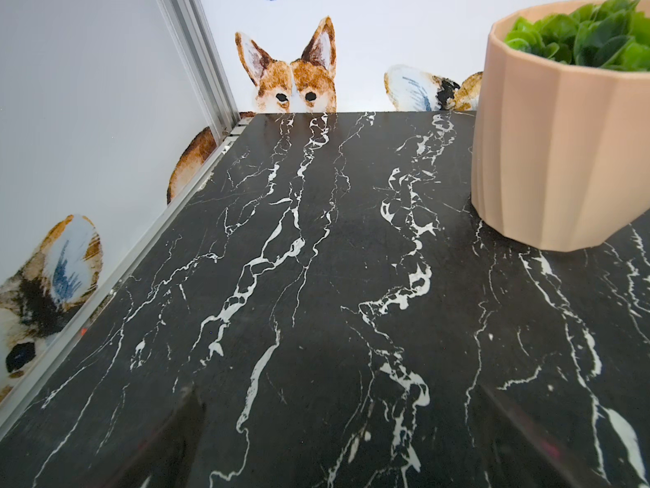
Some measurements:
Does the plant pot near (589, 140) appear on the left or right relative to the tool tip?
right
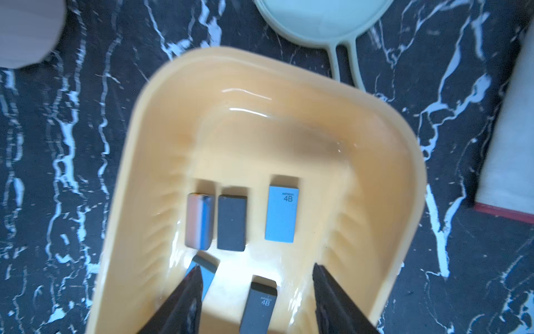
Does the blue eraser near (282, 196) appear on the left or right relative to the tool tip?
right
